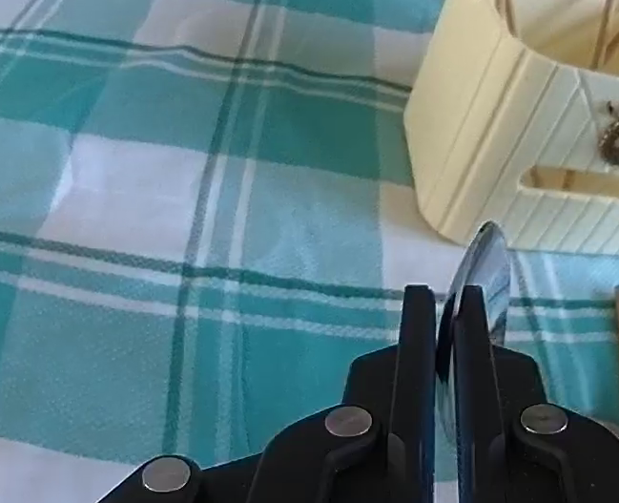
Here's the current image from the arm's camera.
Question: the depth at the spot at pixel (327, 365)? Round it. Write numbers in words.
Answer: Twenty-six centimetres.

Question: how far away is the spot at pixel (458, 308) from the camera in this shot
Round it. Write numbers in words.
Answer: Eleven centimetres.

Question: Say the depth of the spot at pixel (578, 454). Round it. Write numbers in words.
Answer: Seven centimetres.

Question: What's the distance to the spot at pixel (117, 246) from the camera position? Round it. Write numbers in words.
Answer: Twenty-eight centimetres.

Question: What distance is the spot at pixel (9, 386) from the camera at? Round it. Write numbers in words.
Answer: Twenty-two centimetres.

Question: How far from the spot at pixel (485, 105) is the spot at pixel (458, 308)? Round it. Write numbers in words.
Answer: Seventeen centimetres.

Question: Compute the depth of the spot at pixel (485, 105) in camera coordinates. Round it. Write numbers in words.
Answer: Twenty-six centimetres.

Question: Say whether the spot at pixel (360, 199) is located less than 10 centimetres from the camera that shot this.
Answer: No.

